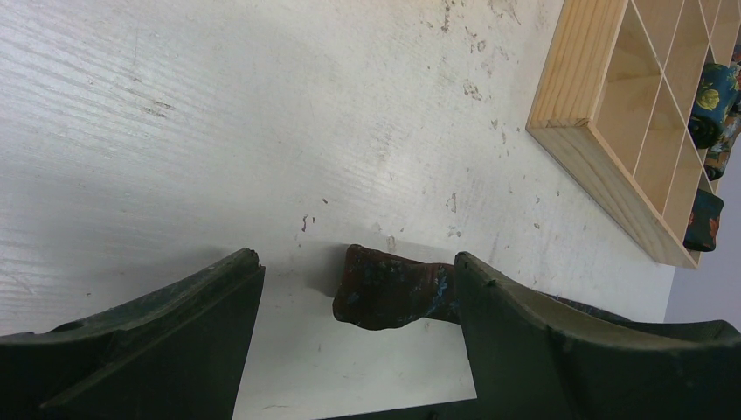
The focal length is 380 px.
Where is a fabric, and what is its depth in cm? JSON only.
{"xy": [703, 223], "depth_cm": 49.3}
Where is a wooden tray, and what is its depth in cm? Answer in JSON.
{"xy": [633, 47], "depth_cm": 33.2}
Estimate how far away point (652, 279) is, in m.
0.580
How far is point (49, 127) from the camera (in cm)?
13.0
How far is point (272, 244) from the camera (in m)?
0.186
